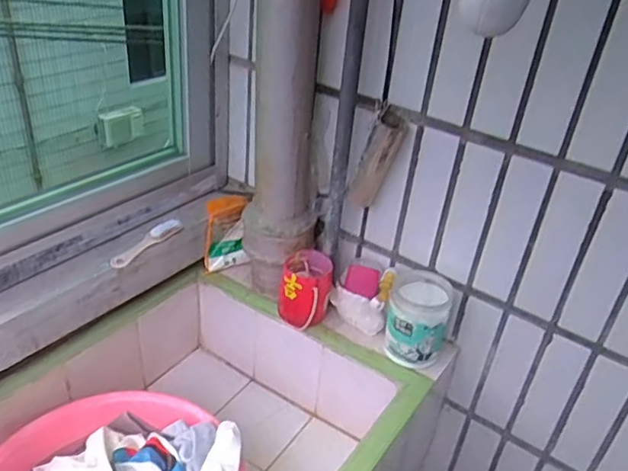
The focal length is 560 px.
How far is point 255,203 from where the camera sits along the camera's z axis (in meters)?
1.08

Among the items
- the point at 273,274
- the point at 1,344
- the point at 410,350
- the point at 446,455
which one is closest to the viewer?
the point at 1,344

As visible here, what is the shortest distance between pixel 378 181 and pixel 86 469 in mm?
644

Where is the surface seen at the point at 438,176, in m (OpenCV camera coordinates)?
(0.214, -0.102, 0.965)

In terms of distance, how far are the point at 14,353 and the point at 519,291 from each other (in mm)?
831

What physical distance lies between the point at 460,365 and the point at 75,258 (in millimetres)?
740

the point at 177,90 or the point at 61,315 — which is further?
the point at 177,90

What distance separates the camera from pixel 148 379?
46.38 inches

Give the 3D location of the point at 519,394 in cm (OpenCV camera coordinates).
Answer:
(38.3, 29.6, 104.7)

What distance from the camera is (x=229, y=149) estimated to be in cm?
124.4

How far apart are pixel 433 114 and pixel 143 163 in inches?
23.10

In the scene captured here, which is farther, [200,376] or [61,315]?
[200,376]

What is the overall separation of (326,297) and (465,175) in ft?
1.14

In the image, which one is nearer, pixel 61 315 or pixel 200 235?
pixel 61 315

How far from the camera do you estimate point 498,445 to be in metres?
1.12

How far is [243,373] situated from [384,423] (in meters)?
0.40

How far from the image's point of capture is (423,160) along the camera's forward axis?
96.3 centimetres

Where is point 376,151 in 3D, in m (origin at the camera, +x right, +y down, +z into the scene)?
(0.105, -0.143, 0.952)

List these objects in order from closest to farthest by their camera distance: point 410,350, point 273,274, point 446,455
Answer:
point 410,350
point 273,274
point 446,455

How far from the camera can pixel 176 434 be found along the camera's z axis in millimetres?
883

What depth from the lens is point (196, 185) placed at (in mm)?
1199

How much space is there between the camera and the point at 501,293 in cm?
98.4

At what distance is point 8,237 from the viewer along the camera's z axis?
0.88 m
